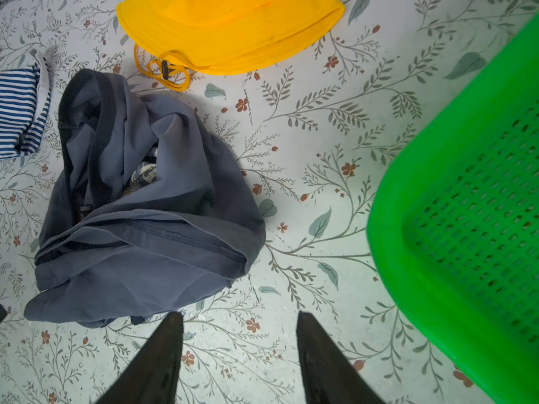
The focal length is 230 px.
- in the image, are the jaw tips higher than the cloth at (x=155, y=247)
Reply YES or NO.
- NO
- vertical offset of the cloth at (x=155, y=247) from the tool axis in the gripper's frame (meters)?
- down by 0.053 m
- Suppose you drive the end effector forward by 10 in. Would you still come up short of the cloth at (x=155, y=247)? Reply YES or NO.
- NO
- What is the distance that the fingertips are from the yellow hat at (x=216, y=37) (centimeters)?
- approximately 30.7 cm
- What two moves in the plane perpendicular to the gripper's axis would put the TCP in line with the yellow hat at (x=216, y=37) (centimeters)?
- left by 2.6 cm, then up by 12.8 cm
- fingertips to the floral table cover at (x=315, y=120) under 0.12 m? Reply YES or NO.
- NO
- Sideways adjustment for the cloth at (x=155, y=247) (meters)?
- left by 0.080 m
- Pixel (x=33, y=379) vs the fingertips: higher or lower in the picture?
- lower
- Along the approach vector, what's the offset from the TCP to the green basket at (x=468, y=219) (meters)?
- approximately 0.100 m
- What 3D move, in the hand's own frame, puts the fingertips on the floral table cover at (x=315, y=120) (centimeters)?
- right by 8.5 cm, then up by 4.6 cm, then forward by 19.3 cm
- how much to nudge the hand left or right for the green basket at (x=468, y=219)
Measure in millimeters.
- right by 197 mm
